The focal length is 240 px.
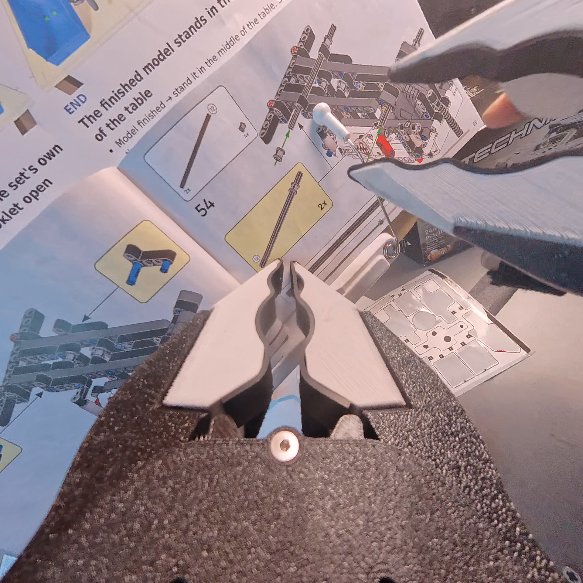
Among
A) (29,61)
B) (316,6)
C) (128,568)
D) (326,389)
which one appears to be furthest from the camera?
(316,6)

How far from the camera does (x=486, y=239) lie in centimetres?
8.5

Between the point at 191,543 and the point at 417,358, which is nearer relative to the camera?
the point at 191,543

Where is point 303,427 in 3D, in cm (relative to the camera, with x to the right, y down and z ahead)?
(1.4, 15.5, 27.7)

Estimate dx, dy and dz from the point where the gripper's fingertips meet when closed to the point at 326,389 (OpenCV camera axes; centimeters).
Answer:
(1.0, 4.2, -8.4)

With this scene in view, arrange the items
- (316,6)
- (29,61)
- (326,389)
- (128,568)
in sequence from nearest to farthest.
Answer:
(128,568) < (326,389) < (29,61) < (316,6)

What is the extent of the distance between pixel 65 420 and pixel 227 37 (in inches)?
8.29

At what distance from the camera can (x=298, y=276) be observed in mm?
122

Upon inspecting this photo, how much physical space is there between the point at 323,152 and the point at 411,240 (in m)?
0.200

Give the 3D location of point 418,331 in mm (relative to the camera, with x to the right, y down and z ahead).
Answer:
(143, 45, 275)

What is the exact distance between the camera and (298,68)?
0.428 feet

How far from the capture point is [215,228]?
0.442 ft

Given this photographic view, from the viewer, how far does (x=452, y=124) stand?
162 millimetres

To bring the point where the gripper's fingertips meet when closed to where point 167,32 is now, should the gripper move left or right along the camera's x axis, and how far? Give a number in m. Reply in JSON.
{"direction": "left", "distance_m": 0.058}

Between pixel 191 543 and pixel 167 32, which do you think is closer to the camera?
pixel 191 543

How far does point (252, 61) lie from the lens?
12.4cm

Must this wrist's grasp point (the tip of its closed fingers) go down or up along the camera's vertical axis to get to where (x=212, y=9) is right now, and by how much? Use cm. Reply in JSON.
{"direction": "up", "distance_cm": 12.0}

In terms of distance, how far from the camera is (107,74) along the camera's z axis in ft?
0.362

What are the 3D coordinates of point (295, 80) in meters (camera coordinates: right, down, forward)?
(0.002, -0.113, 0.131)

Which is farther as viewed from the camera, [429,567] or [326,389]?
[326,389]

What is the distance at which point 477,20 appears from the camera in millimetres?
89

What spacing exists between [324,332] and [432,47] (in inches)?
4.79

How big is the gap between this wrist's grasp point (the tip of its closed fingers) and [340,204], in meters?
0.051

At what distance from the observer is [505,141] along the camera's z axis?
213mm

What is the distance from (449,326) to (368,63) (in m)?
0.243

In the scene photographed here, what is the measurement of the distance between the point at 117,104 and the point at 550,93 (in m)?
0.185

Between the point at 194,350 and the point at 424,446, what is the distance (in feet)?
0.224
